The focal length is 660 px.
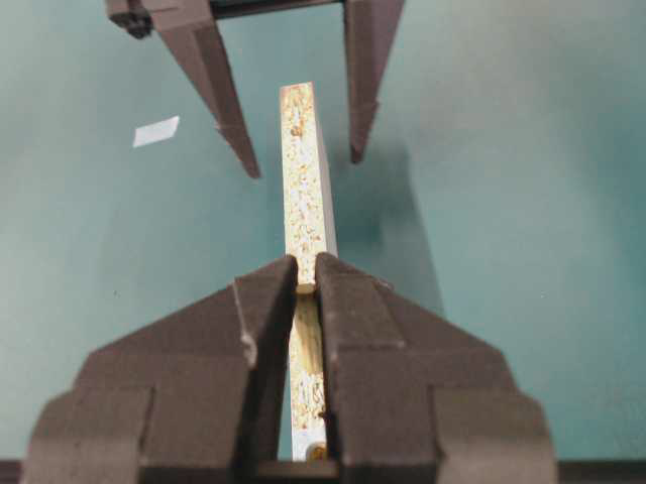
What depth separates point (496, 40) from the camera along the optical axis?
0.409 meters

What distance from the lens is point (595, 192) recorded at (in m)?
0.308

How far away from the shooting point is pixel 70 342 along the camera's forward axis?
303mm

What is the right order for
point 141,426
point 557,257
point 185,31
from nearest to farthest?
point 141,426 < point 185,31 < point 557,257

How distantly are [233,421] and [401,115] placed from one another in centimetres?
31.3

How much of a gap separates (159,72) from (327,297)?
382mm

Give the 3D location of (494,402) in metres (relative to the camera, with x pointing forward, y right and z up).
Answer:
(0.078, 0.021, -0.018)

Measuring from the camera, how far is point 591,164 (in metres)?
0.321

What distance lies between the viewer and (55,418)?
7.9 centimetres

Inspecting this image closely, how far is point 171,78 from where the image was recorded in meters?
0.451

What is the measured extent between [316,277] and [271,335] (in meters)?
0.037

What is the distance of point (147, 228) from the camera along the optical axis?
34.8cm

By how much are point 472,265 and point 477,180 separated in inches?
2.21

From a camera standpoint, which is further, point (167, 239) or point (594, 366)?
point (167, 239)

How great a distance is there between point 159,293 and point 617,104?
25.7 centimetres

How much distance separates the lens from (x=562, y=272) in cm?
27.9

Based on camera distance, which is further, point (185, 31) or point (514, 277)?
point (514, 277)

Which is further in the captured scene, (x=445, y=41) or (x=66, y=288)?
(x=445, y=41)

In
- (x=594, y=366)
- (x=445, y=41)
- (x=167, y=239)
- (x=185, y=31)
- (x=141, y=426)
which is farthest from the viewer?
(x=445, y=41)

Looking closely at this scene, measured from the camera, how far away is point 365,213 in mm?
325

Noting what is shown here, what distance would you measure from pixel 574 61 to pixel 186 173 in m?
0.234

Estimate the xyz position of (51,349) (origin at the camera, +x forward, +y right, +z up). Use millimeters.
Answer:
(302, -123, -46)

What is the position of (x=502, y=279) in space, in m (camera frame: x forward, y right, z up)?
(0.283, 0.079, -0.013)
